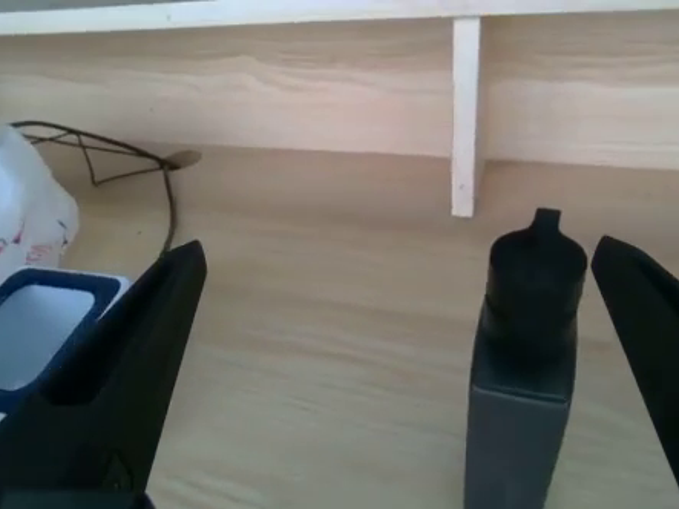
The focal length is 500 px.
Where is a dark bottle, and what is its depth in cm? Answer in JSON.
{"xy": [523, 368], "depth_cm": 16.6}
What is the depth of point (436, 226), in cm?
40.6
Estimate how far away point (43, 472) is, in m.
0.066
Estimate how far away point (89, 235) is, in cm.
47.3
